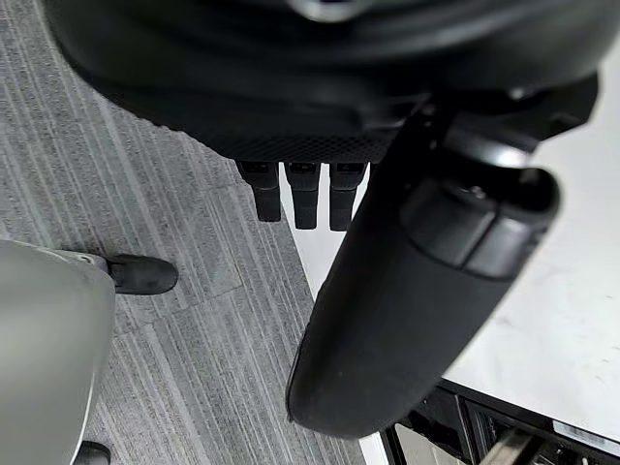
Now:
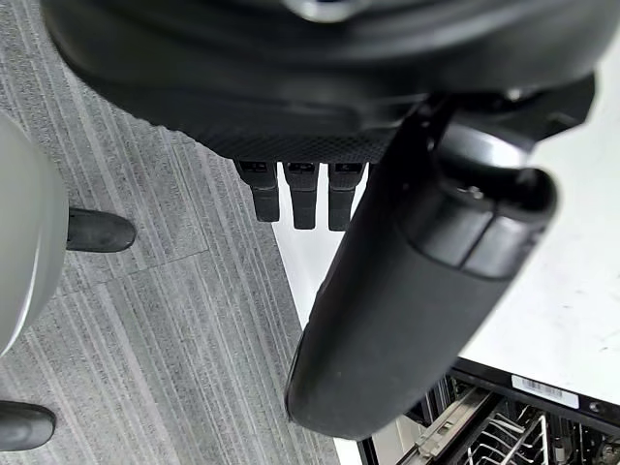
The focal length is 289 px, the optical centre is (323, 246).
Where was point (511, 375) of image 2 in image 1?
[552, 420]
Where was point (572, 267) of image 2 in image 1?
[610, 325]
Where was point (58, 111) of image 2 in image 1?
[106, 168]
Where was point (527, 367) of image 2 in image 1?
[568, 414]
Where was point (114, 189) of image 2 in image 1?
[158, 235]
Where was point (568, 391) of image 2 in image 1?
[610, 440]
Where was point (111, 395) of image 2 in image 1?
[159, 429]
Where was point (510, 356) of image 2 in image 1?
[550, 402]
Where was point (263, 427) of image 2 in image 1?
[299, 455]
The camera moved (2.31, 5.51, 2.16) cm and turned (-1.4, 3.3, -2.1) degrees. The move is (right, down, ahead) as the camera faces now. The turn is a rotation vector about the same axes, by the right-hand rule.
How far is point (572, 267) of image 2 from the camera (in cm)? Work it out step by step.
Same point in image 1: (610, 325)
Lens distortion: small
With the camera's turn undone = (610, 325) rotated by (1.4, -3.3, 2.1) degrees = (574, 323)
Parallax in y = 323 − 267 = 56 px
Pixels from centre = 323 − 246 = 77 px
Depth = (focal length × move down − pixels from centre × move ahead) ÷ parallax = (289 × 5.51 − 77 × 2.16) ÷ 56 = (1592.39 − 166.32) ÷ 56 = 1426.07 ÷ 56 = 25.5 cm
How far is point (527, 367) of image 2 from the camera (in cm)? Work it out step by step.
Same point in image 1: (568, 414)
Lens distortion: small
With the camera's turn undone = (568, 414) rotated by (1.4, -3.3, 2.1) degrees = (532, 406)
Parallax in y = 406 − 367 = 39 px
Pixels from centre = 406 − 246 = 160 px
Depth = (focal length × move down − pixels from centre × move ahead) ÷ parallax = (289 × 5.51 − 160 × 2.16) ÷ 39 = (1592.39 − 345.6) ÷ 39 = 1246.79 ÷ 39 = 32.0 cm
